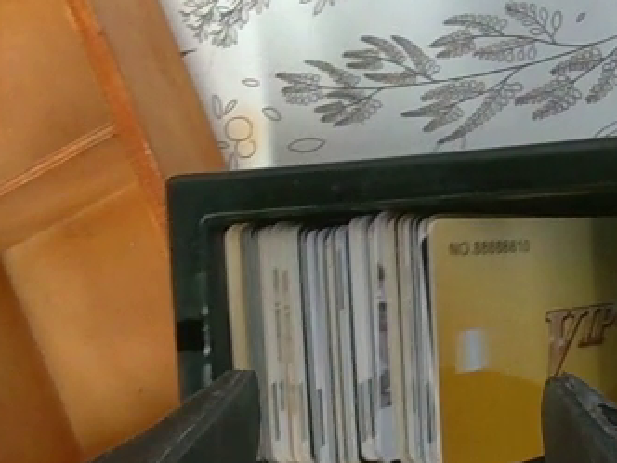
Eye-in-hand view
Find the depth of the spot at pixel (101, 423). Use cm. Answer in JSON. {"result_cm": 27.0}
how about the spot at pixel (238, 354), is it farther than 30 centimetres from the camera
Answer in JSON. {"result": false}
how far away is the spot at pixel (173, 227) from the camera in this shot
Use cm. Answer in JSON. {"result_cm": 17.9}
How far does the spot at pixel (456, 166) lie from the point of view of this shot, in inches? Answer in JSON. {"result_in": 6.3}
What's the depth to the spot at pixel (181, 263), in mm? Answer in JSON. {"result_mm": 179}
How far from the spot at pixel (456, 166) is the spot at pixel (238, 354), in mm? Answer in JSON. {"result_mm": 63}
